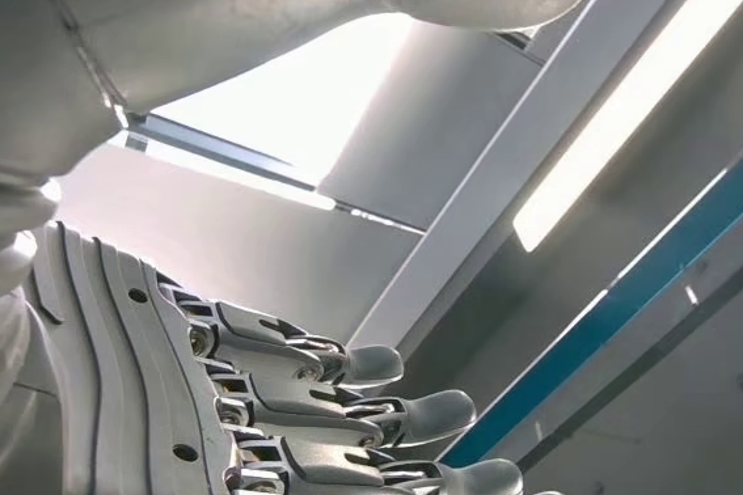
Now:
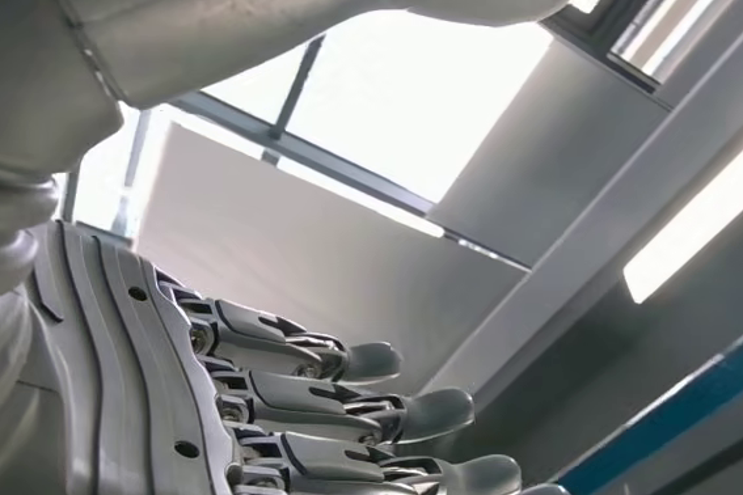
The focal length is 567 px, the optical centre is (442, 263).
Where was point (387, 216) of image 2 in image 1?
[274, 194]
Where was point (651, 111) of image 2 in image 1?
[525, 67]
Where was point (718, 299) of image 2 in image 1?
[602, 239]
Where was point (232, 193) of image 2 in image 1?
[98, 184]
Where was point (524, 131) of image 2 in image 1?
[405, 94]
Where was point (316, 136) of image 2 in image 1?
[186, 115]
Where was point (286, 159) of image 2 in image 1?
[155, 142]
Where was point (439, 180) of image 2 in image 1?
[324, 150]
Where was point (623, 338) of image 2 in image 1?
[519, 286]
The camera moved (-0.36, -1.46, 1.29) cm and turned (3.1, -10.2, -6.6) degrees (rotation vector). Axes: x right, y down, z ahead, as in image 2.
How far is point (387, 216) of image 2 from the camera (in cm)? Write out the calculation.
Same point in image 1: (274, 194)
Lens distortion: small
With the camera's turn undone = (274, 194) rotated by (-3.1, 10.2, 6.6) degrees = (387, 214)
Shift in y = 214 - 216 = -2 px, too small to triangulate
Depth by eye ≈ 266.1 cm
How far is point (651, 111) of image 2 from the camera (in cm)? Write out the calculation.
Same point in image 1: (525, 67)
Lens distortion: small
With the camera's turn undone = (525, 67) rotated by (-3.1, 10.2, 6.6) degrees = (651, 110)
Shift in y = 110 - 111 = -1 px, too small to triangulate
Depth by eye ≈ 245.6 cm
